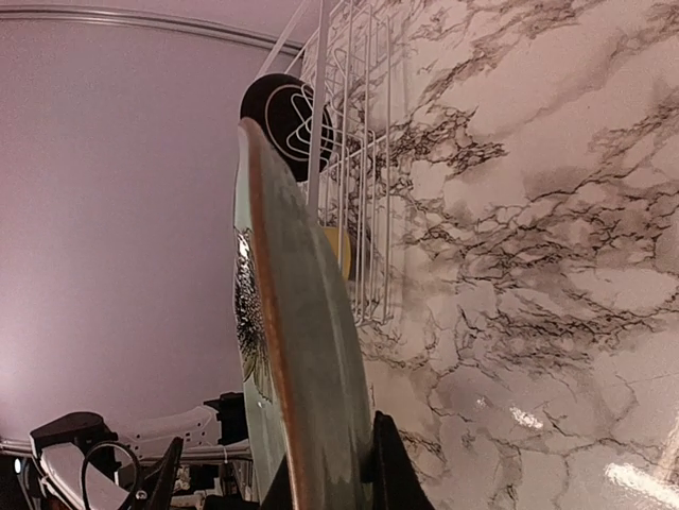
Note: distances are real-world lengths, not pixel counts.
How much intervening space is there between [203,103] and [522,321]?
74.4cm

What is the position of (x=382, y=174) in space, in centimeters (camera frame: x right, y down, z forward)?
(6.1, -9.0, 41.9)

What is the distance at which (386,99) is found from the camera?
42.1 cm

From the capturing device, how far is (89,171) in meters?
0.632

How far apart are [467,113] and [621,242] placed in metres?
0.181

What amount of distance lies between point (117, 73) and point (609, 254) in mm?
865

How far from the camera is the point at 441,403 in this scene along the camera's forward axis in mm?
299

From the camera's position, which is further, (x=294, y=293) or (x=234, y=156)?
(x=234, y=156)

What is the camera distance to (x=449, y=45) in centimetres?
31.8

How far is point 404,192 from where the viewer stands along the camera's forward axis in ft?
1.244

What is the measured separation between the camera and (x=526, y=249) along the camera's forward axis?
0.238m

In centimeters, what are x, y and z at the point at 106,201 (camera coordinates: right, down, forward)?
(-46.2, -10.5, 65.5)

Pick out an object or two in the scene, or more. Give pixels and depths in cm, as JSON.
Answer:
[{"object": "plate", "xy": [308, 393], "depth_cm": 6.4}]

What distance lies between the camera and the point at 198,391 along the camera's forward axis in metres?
0.772

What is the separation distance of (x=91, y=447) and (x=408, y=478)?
51.2cm

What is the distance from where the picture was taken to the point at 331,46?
0.593m

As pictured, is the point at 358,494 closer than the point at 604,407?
Yes

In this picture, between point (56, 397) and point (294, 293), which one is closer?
point (294, 293)
